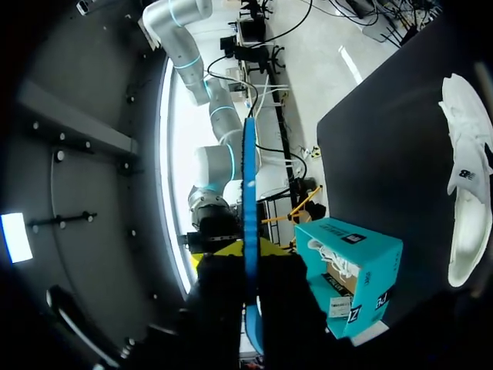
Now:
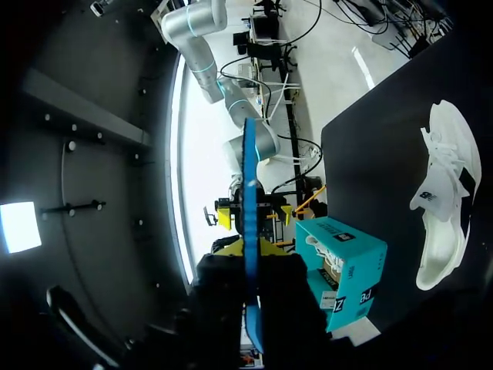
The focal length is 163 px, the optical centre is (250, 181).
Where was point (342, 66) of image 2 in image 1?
[331, 64]
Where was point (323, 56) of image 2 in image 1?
[312, 55]
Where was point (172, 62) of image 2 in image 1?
[160, 69]
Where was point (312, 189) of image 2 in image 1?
[306, 190]
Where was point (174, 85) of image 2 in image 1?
[162, 91]
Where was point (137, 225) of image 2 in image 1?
[130, 236]
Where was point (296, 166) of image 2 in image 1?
[289, 169]
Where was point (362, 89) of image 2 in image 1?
[353, 84]
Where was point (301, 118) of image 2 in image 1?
[291, 120]
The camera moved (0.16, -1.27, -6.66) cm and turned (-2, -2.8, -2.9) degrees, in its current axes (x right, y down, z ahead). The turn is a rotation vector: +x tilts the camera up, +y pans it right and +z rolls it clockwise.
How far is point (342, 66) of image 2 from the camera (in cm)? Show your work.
In image 1: (331, 64)
Lens distortion: too large to triangulate
Depth ≈ 122.5 cm
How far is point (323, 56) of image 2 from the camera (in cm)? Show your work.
In image 1: (312, 55)
Lens distortion: too large to triangulate
Depth ≈ 149.3 cm
